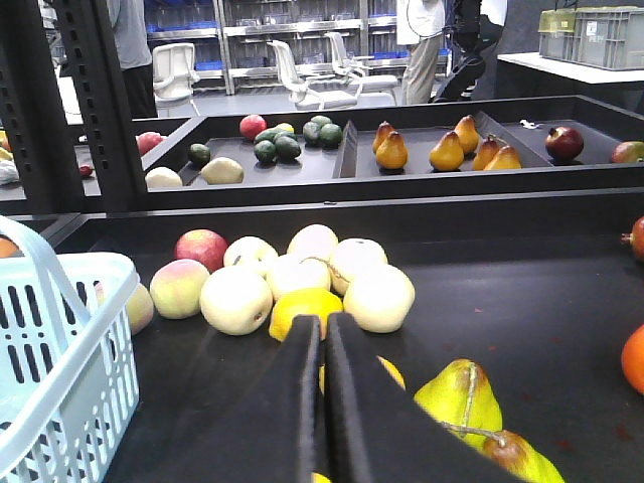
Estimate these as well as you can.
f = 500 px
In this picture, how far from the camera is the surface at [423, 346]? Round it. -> about 57 cm
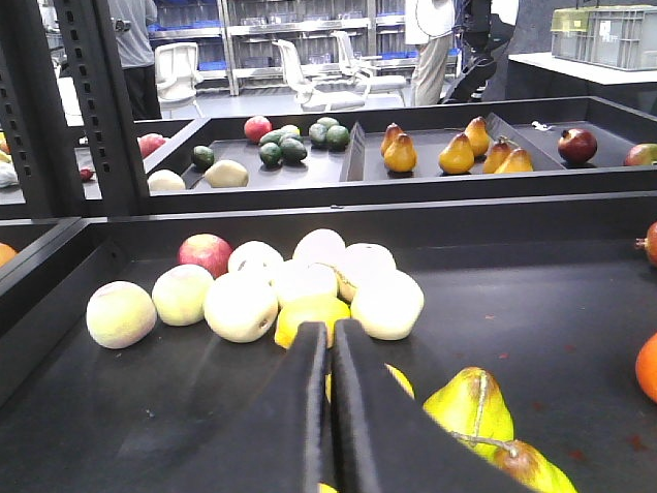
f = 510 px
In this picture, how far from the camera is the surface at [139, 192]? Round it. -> about 88 cm
